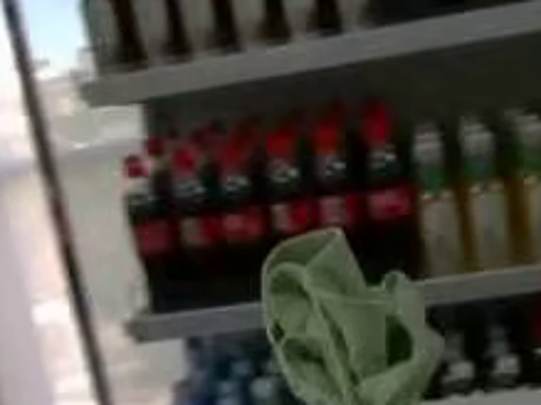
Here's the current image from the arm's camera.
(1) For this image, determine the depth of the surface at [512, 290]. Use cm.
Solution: 113.5 cm
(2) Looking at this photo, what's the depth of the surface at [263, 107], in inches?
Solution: 58.6 in
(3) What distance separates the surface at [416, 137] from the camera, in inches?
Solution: 47.2 in
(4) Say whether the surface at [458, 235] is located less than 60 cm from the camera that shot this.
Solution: No
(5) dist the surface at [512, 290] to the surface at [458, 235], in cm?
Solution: 10.8 cm
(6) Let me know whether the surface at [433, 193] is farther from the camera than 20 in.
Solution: Yes
